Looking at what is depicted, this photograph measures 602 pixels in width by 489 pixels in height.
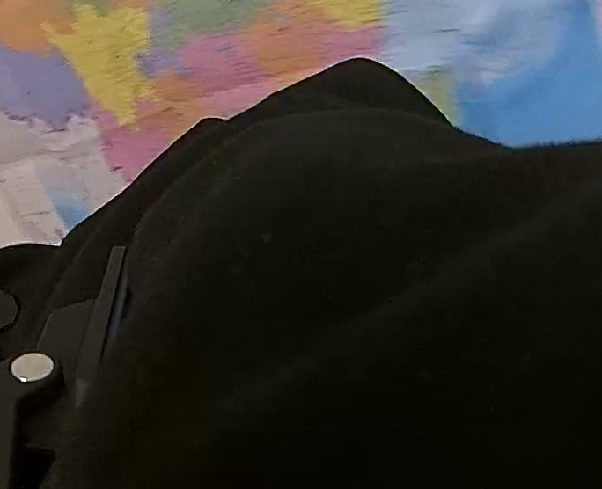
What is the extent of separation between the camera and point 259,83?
38.4cm

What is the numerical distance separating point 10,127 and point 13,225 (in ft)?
0.813

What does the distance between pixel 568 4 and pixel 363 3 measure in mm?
125

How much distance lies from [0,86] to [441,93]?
0.526 meters

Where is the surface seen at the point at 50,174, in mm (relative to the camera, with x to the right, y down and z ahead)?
(-315, -83, 635)

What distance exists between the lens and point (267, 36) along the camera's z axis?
1.161 ft

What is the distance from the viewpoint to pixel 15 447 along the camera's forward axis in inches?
2.50

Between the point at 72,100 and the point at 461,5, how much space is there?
0.407m

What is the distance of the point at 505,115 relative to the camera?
0.309m

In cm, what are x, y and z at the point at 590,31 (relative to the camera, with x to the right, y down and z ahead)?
(16.4, -10.3, 25.1)

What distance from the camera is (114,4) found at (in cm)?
39.9

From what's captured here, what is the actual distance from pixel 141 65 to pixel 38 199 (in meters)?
0.366

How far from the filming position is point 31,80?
52.9 cm

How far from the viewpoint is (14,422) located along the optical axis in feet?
0.221

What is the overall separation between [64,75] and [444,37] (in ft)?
1.258

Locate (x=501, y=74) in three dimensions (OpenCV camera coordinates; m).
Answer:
(0.121, -0.092, 0.294)

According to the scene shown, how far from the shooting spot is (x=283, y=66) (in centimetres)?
36.4

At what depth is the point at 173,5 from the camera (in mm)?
373
